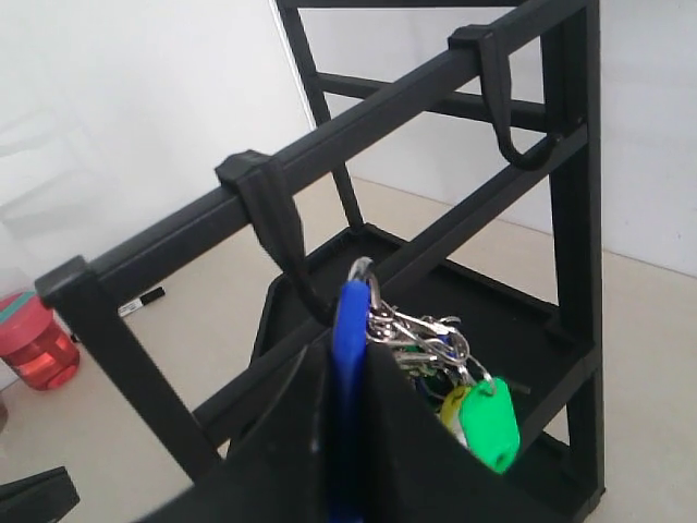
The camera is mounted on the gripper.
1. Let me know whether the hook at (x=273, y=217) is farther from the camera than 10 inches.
no
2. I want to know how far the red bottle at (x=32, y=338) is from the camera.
25.6 inches
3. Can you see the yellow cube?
no
